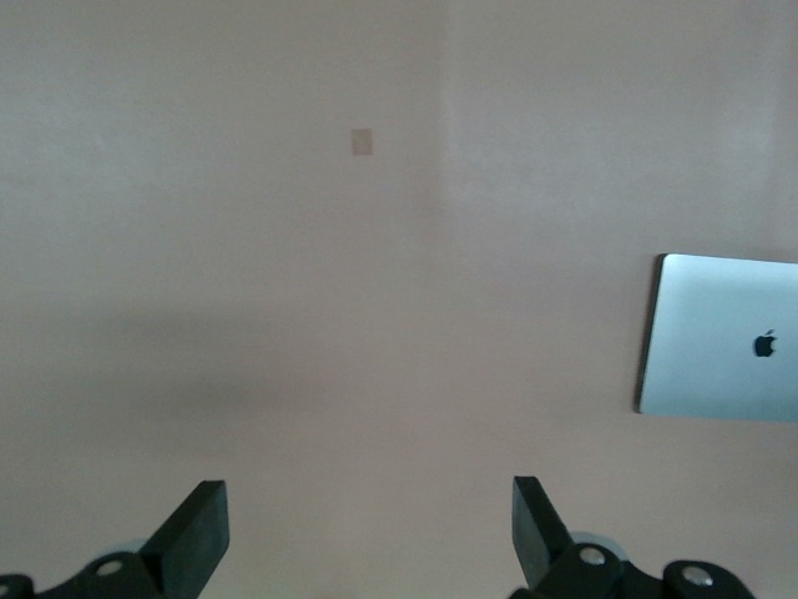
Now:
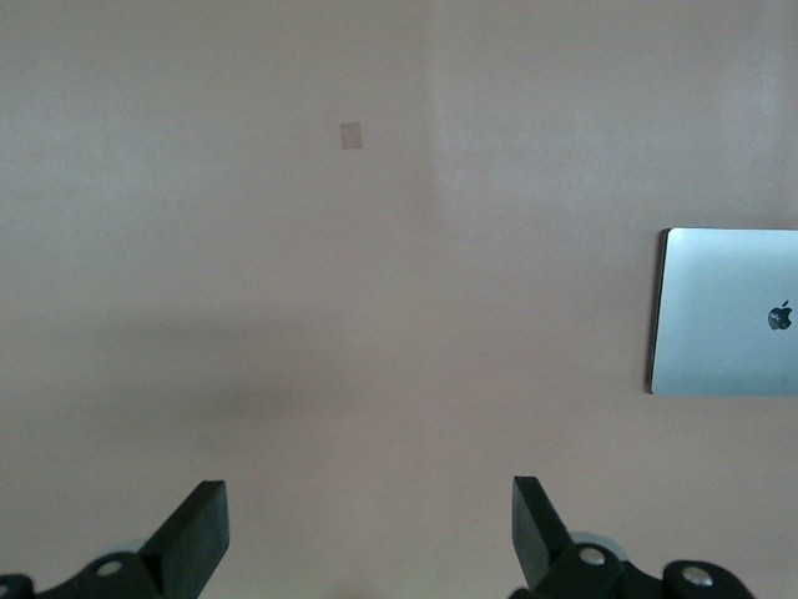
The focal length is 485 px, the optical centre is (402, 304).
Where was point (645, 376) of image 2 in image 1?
[634, 396]
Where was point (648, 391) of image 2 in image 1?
[637, 411]
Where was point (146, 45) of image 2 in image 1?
[158, 35]
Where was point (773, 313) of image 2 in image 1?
[758, 341]
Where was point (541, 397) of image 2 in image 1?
[534, 412]
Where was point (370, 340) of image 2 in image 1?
[368, 347]
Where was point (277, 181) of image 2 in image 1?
[284, 182]
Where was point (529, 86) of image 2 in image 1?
[540, 106]
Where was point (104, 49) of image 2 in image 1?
[113, 35]
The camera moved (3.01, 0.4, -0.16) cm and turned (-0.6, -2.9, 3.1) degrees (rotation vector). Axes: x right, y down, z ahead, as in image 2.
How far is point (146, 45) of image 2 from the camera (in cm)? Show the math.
Same point in image 1: (158, 35)
Lens distortion: small
With the camera's turn undone = (158, 35) rotated by (0.6, 2.9, -3.1) degrees = (173, 48)
Shift in x = 173 - 146 = 27 px
Pixels from centre = 173 - 402 = -229 px
Depth = (focal length * move right - pixels from centre * move ahead) / shift = (485 * 3.01 - (-229) * (-0.16)) / 27 = (1459.85 - 36.64) / 27 = 1423.21 / 27 = 52.7 cm
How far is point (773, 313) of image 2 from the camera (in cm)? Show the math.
Same point in image 1: (758, 341)
Lens distortion: small
With the camera's turn undone = (758, 341) rotated by (0.6, 2.9, -3.1) degrees = (798, 317)
Shift in x = 798 - 773 = 25 px
Pixels from centre = 798 - 402 = 396 px
Depth = (focal length * move right - pixels from centre * move ahead) / shift = (485 * 3.01 - 396 * (-0.16)) / 25 = (1459.85 - (-63.36)) / 25 = 1523.21 / 25 = 60.9 cm
